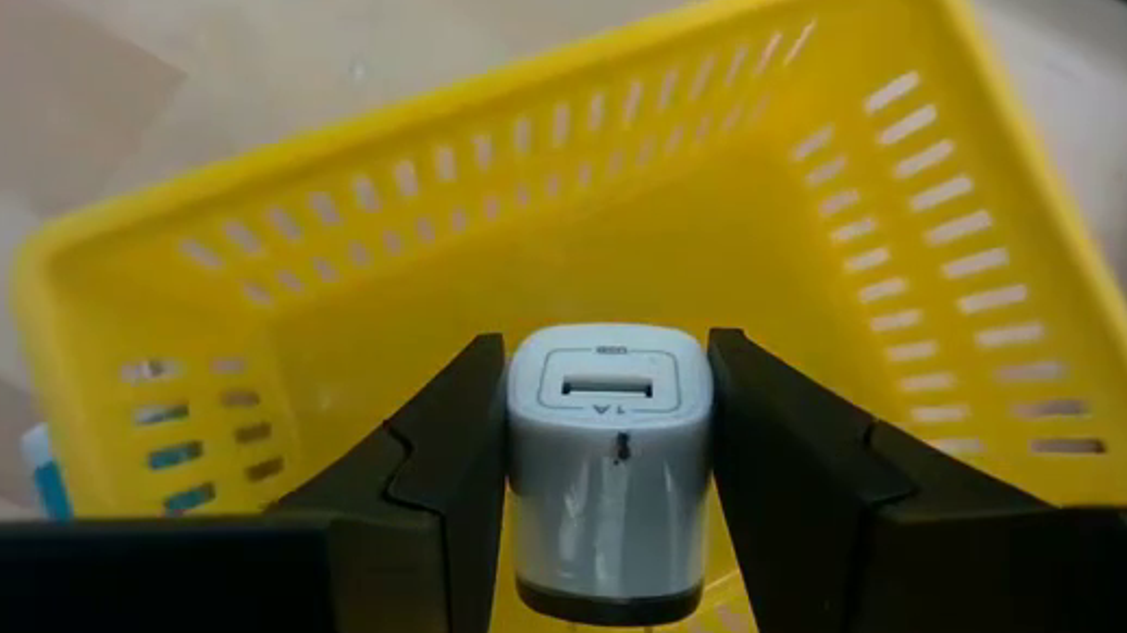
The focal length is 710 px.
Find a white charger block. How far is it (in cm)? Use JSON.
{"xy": [608, 379], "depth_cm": 9.6}
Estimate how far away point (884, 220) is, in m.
0.15
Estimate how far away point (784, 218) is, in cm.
16.6
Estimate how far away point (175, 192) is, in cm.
10.0
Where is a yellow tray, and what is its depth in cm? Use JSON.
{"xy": [758, 168], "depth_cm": 16.8}
